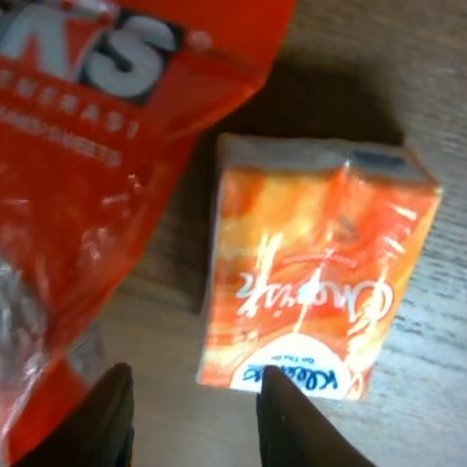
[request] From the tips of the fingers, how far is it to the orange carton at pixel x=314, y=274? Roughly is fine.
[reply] 4 cm
